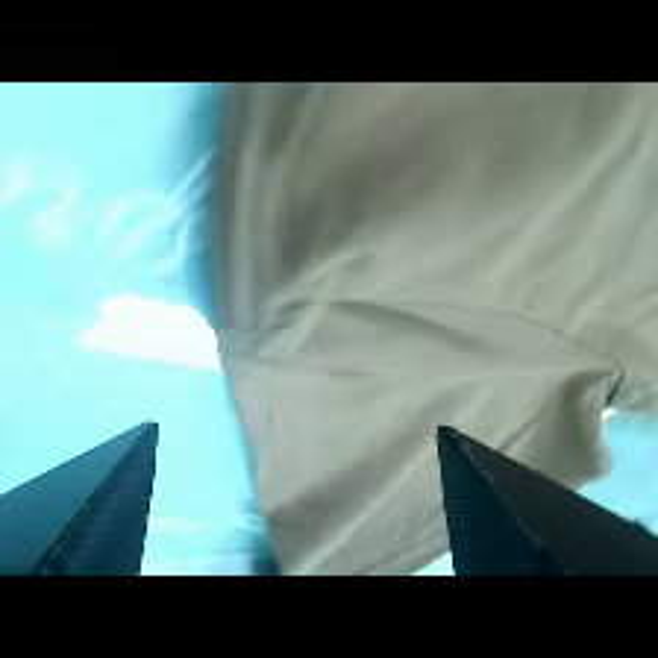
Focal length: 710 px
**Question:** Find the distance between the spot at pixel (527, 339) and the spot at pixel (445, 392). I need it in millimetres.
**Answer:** 40

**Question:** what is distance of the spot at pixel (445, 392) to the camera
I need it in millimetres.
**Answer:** 280

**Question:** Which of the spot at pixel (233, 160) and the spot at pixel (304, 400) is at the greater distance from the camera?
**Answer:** spot at pixel (304, 400)

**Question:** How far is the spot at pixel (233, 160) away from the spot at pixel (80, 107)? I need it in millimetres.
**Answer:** 38

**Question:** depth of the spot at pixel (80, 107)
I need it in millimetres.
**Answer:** 155

